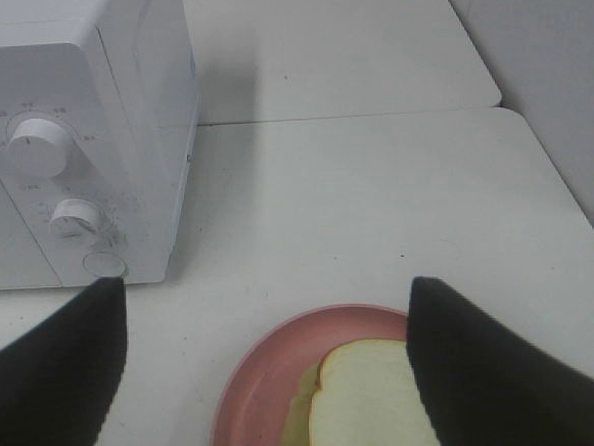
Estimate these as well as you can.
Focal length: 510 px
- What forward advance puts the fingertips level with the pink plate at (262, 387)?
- ~20.4 cm
